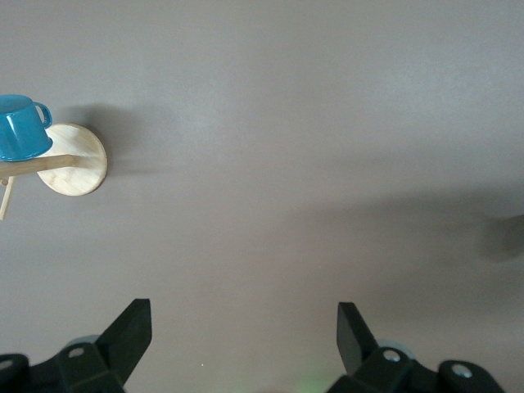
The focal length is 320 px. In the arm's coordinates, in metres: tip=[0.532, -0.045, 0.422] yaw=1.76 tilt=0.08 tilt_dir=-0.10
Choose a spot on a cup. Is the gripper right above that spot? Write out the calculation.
Cup: at (24, 139)
Going straight down, the gripper lands at: (264, 196)
Offset right in the picture ≈ -0.325 m
Offset up in the picture ≈ 0.106 m
Picture right, in the arm's axes = (cos(yaw), sin(yaw)) = (cos(1.76), sin(1.76)) = (-0.188, 0.982)
Picture up, in the arm's axes = (-sin(yaw), cos(yaw)) = (-0.982, -0.188)
Move = offset right * picture right + offset up * picture up = -0.325 * (-0.188, 0.982) + 0.106 * (-0.982, -0.188) = (-0.043, -0.339) m
New position = tip + move = (0.532, -0.045) + (-0.043, -0.339) = (0.489, -0.384) m
Length of the move = sqrt((-0.043)^2 + (-0.339)^2) = 0.342 m
Lined up (within 0.02 m)? 0.342 >= 0.02, so no
